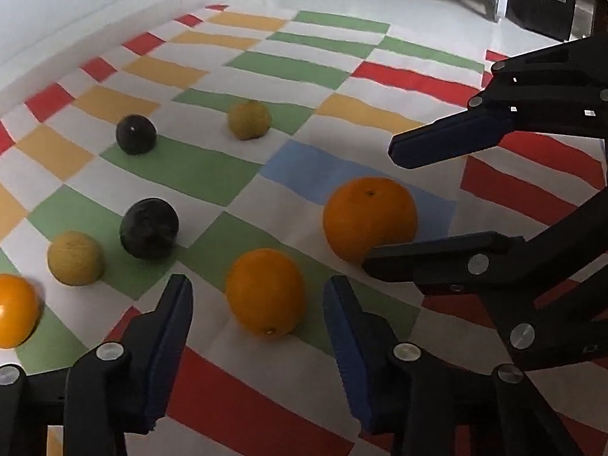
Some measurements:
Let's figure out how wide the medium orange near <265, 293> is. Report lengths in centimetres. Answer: It's about 3.0 cm across.
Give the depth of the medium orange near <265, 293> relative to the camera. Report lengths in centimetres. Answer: Depth: 12.6 cm.
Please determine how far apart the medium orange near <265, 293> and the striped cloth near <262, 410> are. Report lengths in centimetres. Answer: 4.5 cm or so.
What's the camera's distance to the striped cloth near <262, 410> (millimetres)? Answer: 116 mm.
